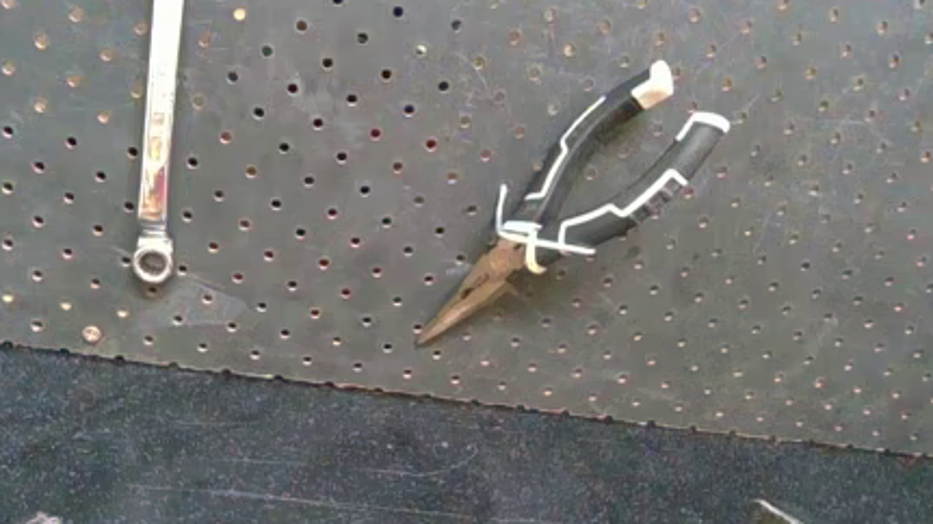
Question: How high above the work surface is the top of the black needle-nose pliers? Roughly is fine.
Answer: 7 inches

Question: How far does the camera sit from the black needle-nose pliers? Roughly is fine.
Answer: 13 inches

